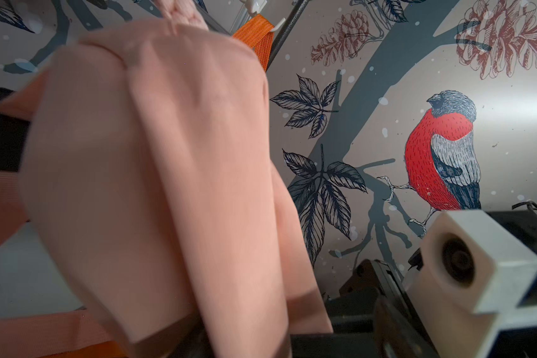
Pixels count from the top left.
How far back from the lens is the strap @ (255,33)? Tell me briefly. The depth is 32.2 cm.
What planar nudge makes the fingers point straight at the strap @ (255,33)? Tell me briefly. 6.6 cm left and 13.4 cm up to line up with the strap @ (255,33).
